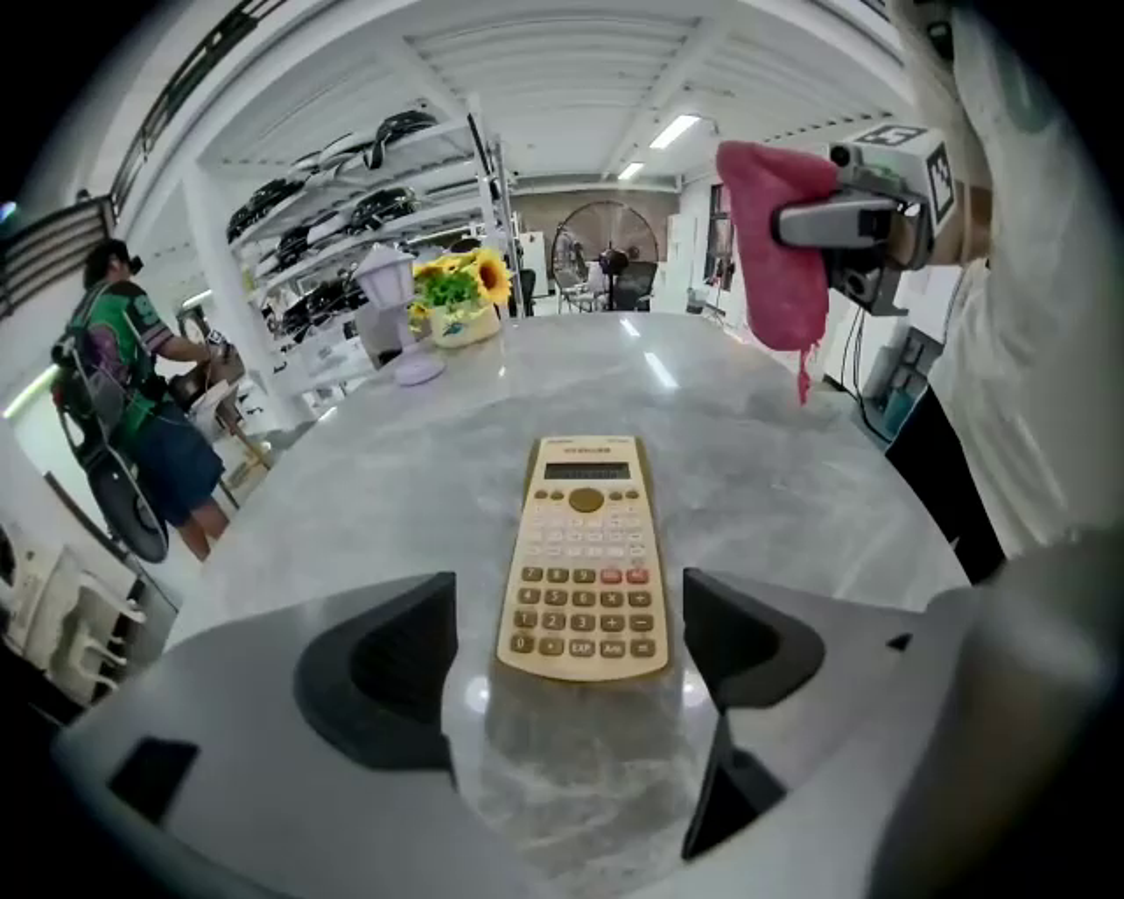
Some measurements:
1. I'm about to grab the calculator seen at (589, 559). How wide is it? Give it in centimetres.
7.5 cm
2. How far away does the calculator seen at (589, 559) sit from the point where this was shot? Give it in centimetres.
12.6 cm
